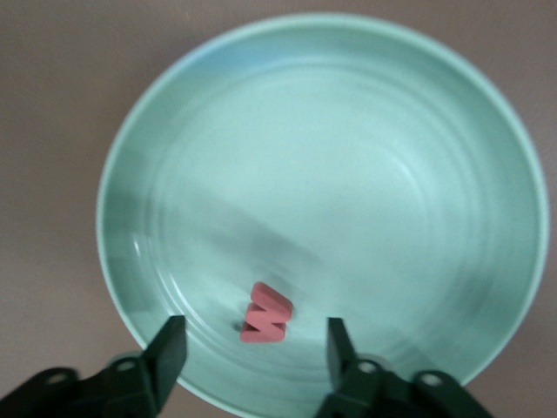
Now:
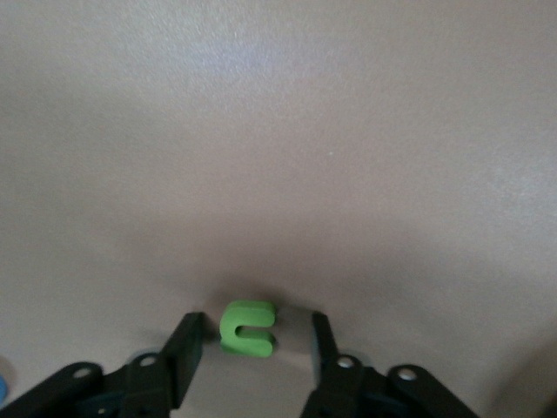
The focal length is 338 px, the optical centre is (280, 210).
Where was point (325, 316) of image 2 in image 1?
on the gripper
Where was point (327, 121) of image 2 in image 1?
out of view
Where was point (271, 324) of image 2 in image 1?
moved
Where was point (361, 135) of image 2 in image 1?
out of view
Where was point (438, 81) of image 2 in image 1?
out of view
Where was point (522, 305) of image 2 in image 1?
[138, 21]
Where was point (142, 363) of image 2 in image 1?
on the gripper
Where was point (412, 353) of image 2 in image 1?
[40, 63]
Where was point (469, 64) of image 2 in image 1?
out of view
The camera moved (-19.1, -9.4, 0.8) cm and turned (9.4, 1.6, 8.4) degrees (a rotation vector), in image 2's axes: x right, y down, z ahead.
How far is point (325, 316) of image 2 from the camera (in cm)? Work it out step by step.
In image 1: it moves with the camera, so can't triangulate
Estimated depth ≈ 15.2 cm
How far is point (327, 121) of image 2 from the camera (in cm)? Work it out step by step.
In image 1: out of view, so can't triangulate
Estimated depth ≈ 14.4 cm
